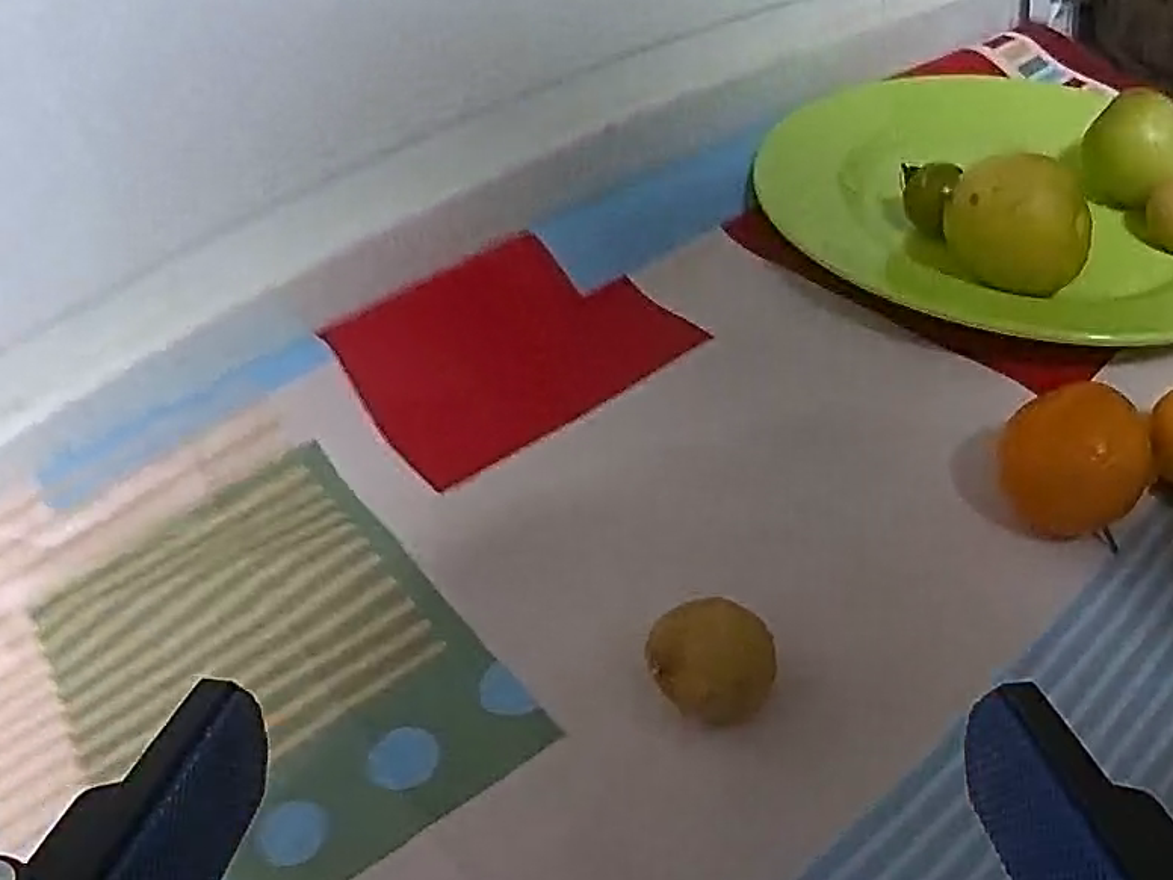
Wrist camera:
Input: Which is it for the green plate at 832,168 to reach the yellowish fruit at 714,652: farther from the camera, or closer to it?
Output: closer
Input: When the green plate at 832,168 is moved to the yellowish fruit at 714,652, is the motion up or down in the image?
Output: down
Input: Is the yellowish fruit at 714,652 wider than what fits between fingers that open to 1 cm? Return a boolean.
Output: True
